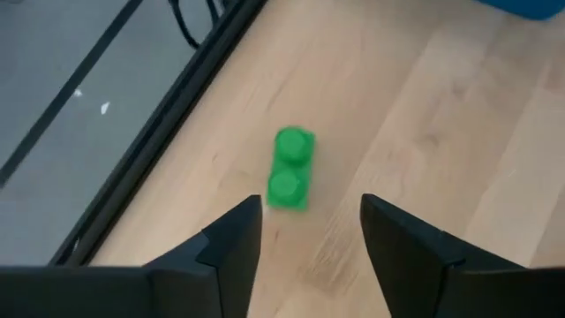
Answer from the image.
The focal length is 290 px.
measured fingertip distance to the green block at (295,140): 10.3cm
